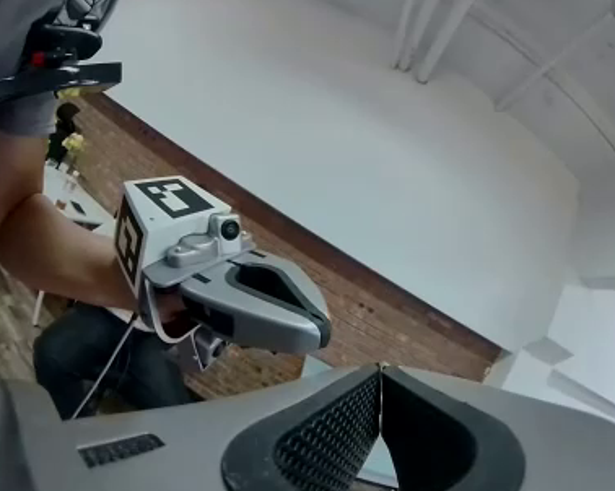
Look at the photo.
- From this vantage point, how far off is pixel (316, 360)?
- Looks like 58.7 in.
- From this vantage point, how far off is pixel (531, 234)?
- Looks like 51.7 in.
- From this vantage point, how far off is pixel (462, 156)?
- Looks like 54.9 in.
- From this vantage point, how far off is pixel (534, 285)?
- Looks like 50.6 in.
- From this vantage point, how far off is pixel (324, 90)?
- Looks like 59.0 in.
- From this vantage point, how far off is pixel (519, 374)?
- Looks like 46.9 in.
